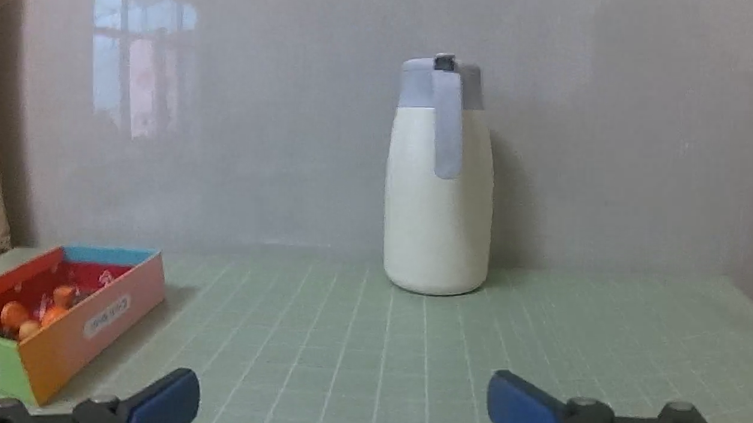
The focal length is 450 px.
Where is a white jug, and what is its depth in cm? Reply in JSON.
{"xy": [438, 197], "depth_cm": 45.8}
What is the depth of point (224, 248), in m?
0.669
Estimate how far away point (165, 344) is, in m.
0.394
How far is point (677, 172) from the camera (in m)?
0.509
